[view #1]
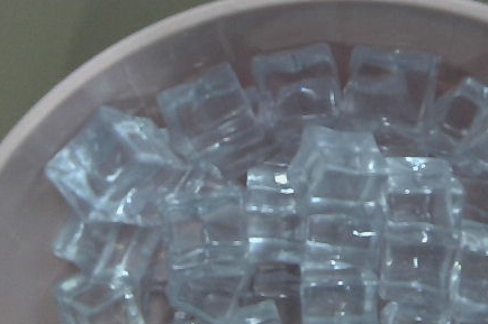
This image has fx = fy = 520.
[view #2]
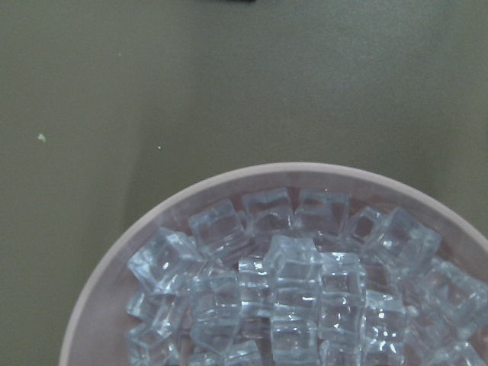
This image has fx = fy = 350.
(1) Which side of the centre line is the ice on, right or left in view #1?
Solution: left
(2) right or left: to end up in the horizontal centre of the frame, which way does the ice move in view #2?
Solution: right
